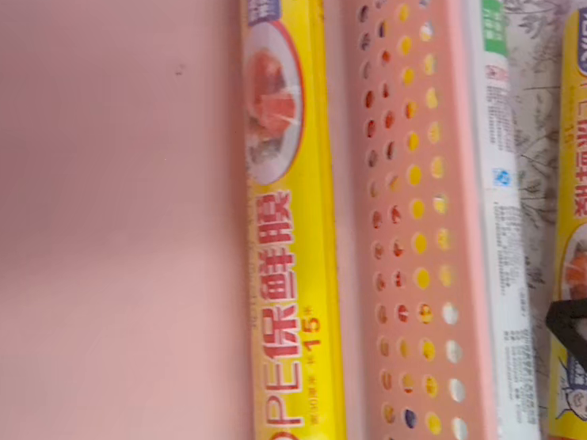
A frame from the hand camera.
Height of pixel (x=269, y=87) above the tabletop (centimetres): 3.0
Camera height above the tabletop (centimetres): 23.2
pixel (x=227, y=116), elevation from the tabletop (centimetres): 0.0
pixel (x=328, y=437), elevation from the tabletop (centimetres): 3.3
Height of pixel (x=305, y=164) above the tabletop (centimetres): 3.5
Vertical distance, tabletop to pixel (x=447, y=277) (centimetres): 5.5
